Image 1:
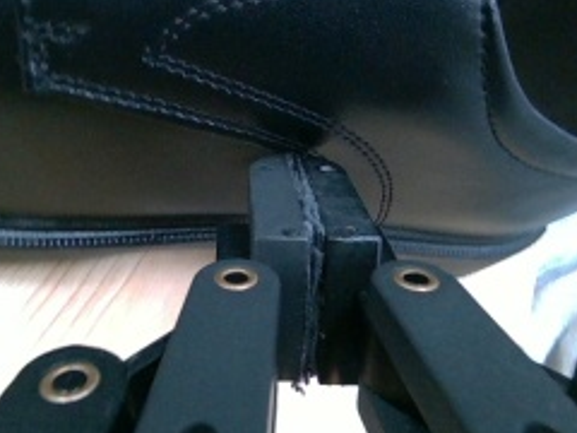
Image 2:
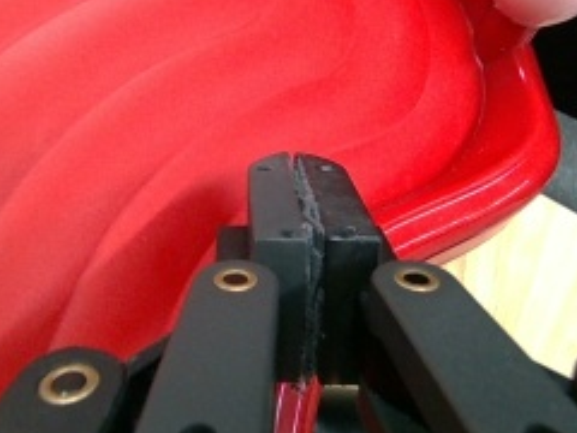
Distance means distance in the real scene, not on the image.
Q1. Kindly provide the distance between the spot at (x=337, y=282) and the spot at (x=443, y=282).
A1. ~1.6 centimetres

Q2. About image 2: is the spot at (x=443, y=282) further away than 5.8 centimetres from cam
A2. yes

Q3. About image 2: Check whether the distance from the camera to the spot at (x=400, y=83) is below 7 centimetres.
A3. no

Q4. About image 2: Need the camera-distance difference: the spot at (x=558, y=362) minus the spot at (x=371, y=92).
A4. ~33.2 centimetres

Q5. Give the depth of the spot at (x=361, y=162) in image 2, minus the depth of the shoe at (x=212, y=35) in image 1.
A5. 4.0 centimetres

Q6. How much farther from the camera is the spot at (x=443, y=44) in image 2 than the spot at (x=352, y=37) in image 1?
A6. 6.7 centimetres

